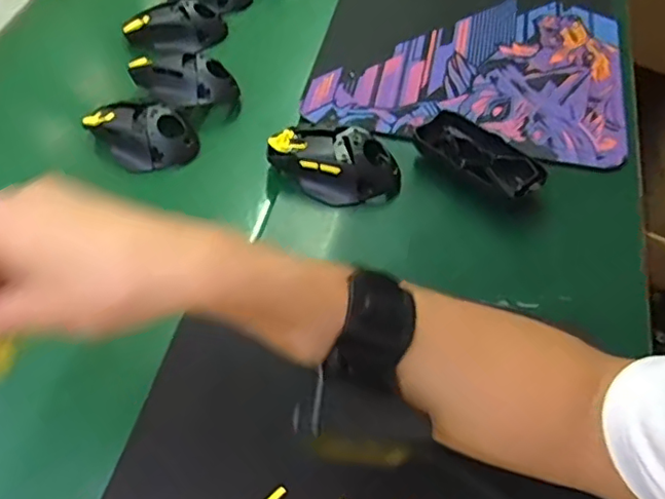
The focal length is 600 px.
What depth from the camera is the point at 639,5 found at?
1105 mm

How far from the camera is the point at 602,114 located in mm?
581

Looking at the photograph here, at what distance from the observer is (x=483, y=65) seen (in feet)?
2.049

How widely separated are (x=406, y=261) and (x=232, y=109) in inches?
9.30

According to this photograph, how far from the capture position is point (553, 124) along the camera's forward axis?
0.576m

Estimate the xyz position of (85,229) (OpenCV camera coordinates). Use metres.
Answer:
(-0.116, -0.009, 0.270)

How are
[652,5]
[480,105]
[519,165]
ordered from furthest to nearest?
[652,5] > [480,105] > [519,165]

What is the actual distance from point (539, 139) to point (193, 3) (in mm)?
396

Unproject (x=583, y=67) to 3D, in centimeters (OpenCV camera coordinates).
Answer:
(25.0, -18.4, 62.7)

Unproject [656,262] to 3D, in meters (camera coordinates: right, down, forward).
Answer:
(0.497, 0.020, 0.967)

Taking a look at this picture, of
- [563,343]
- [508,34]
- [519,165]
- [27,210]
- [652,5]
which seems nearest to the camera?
[27,210]

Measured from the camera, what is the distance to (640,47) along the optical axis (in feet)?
3.936

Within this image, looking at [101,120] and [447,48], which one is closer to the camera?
[101,120]

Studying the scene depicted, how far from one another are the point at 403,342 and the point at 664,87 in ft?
3.796

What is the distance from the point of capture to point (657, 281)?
98.7cm

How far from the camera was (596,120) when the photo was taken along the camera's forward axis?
0.579 m

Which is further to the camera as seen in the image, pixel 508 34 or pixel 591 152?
pixel 508 34

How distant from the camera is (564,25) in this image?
667 mm

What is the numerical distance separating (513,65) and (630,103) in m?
0.115

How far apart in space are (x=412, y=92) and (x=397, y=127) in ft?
0.179

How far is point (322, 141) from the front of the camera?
0.509 metres

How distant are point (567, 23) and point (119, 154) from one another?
492mm

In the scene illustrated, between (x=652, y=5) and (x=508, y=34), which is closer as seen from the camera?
(x=508, y=34)
